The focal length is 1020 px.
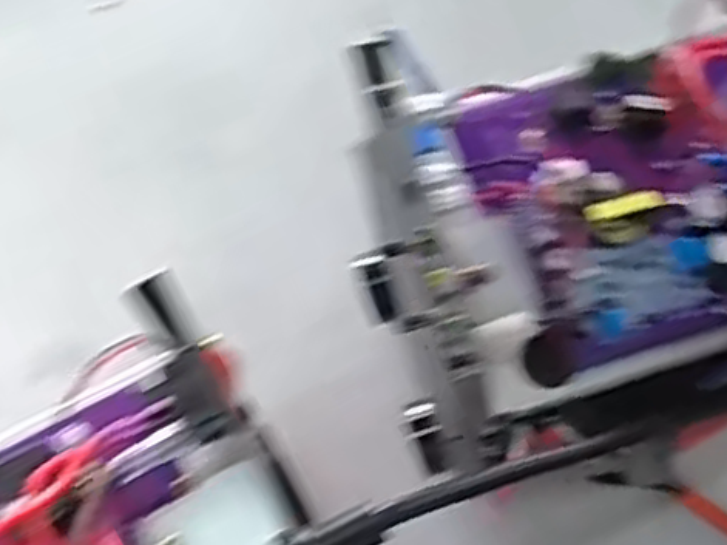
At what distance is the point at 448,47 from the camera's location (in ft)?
2.364

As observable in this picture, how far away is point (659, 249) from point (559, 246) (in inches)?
1.72

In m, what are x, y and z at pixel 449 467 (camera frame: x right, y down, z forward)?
(0.042, 0.092, 0.472)

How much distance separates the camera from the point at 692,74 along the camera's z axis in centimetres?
40.4

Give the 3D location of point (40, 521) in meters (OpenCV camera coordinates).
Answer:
(-0.109, 0.086, 0.357)

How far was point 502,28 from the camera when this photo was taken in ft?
2.316

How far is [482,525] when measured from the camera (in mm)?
509

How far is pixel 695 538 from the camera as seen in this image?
19.50 inches

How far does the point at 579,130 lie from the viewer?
446 millimetres

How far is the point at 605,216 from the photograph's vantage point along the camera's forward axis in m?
0.404

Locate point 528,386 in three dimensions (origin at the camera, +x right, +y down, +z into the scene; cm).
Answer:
(6.9, 4.7, 41.1)

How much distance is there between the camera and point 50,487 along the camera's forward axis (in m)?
0.364

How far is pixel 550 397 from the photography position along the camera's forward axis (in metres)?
0.411
